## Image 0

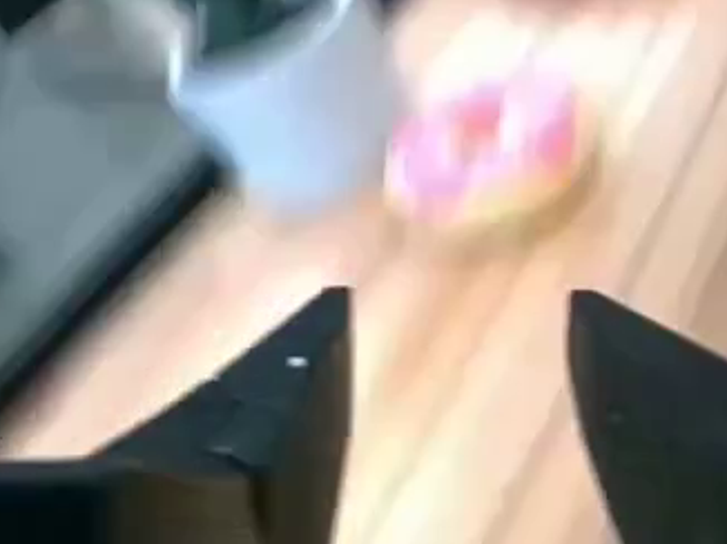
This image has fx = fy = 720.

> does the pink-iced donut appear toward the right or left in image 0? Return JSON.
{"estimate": "right"}
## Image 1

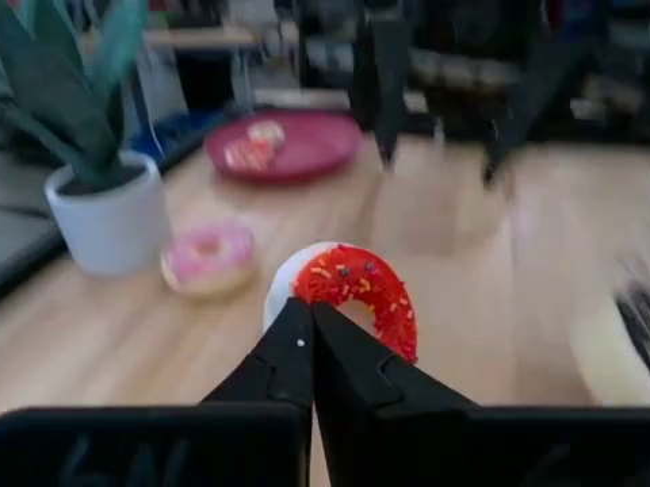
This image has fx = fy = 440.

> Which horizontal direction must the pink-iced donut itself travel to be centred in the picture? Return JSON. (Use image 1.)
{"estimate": "right"}
